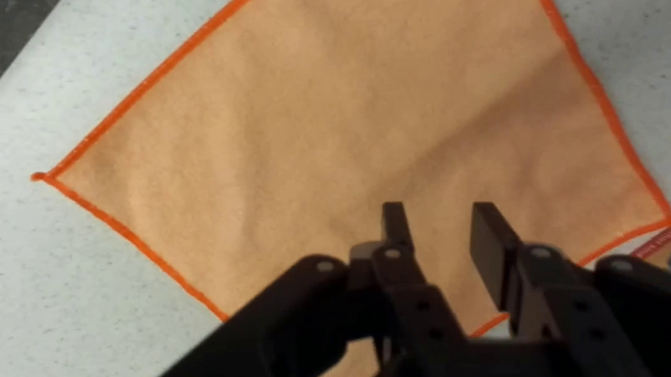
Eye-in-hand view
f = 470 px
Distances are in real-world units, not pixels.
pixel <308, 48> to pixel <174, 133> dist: 9.0 cm
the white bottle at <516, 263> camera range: no white bottle visible
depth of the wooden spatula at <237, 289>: no wooden spatula in view
